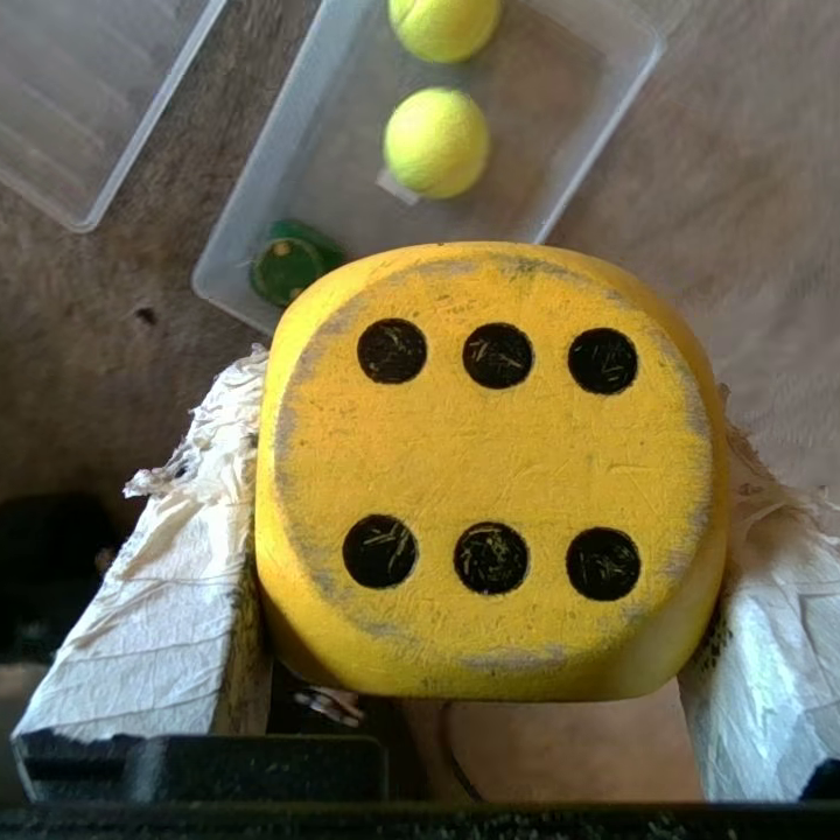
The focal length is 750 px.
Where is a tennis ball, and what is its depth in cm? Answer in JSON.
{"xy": [434, 130], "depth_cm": 45.8}
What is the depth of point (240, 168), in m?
0.536
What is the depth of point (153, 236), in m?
0.555
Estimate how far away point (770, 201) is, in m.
0.518
